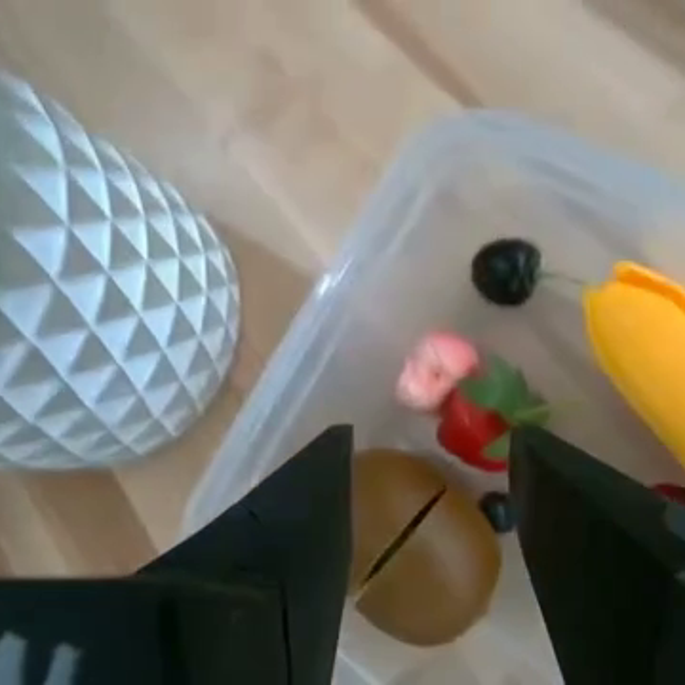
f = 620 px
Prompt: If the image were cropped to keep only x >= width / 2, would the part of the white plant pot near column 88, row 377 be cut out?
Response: Yes.

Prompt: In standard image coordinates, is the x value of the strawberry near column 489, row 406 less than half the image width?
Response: No.

